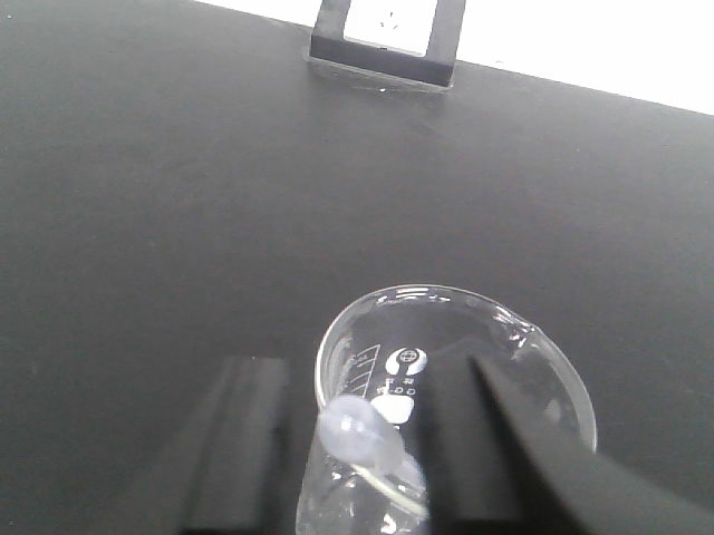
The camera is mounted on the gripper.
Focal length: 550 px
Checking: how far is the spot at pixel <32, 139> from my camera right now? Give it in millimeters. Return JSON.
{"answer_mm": 373}
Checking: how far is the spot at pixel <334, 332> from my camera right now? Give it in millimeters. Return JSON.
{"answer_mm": 160}
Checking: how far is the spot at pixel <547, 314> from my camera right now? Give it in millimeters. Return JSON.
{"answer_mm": 327}
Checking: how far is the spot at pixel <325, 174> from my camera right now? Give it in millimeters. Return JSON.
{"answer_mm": 405}
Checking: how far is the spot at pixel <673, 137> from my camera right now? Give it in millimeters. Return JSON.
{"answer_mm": 574}
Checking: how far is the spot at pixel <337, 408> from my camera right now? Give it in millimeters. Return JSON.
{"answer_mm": 122}
